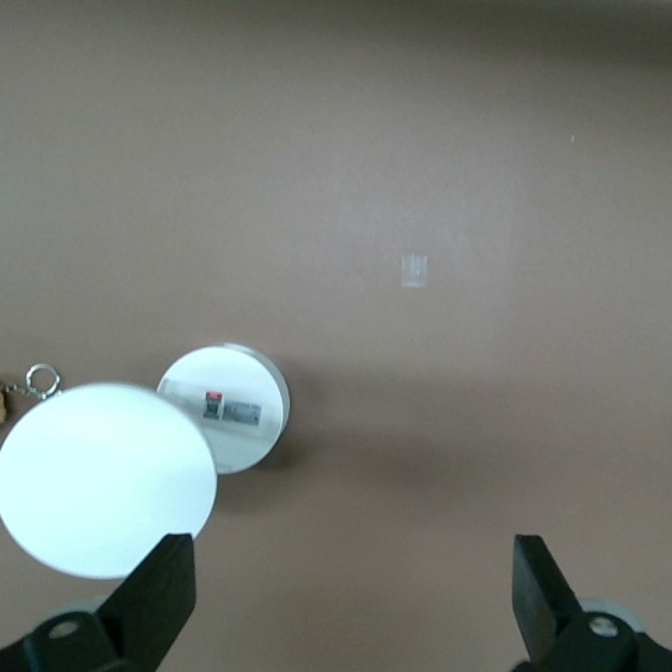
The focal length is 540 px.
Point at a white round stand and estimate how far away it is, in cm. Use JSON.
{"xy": [107, 469], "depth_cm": 30.6}
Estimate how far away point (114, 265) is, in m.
0.510
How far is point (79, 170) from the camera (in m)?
0.500
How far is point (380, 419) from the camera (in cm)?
53.3
